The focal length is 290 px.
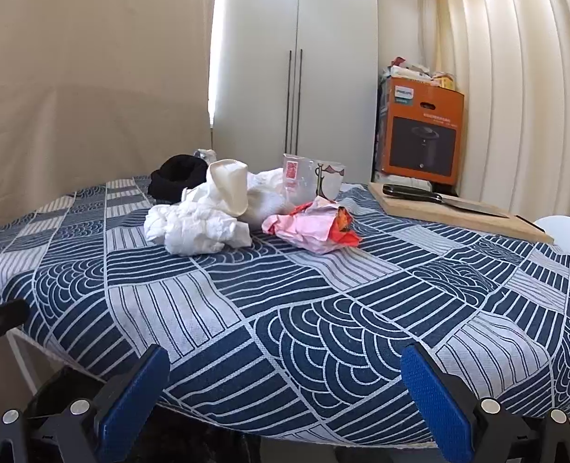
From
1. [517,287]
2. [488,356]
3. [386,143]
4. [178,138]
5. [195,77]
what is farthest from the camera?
[386,143]

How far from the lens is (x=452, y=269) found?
0.793 ft

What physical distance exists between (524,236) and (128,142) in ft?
3.091

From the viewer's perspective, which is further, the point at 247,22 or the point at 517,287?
the point at 247,22

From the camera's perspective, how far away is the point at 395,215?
415 millimetres

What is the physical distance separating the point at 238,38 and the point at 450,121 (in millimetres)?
1336

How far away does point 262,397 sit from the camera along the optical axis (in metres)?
0.143

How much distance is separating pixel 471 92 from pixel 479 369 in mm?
1552

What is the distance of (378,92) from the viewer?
1.534m

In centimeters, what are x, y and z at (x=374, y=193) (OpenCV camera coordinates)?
(17.5, -7.8, 54.3)

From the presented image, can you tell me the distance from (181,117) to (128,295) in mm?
977

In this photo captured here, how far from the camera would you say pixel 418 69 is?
53.07 inches

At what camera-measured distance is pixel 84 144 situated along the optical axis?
0.522 meters

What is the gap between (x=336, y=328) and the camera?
0.504ft

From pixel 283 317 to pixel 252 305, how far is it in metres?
0.020

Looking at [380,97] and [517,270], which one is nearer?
[517,270]

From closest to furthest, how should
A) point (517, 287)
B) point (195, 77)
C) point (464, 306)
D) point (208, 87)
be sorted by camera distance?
1. point (464, 306)
2. point (517, 287)
3. point (195, 77)
4. point (208, 87)

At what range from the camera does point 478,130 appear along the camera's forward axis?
1117mm

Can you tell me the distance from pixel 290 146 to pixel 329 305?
1621 mm

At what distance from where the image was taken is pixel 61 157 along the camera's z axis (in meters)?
0.458

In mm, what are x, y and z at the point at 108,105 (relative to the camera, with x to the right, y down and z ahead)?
(-437, -334, 574)

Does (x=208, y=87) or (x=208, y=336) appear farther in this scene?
(x=208, y=87)

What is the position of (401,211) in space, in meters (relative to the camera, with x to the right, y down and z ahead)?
(0.176, -0.034, 0.412)
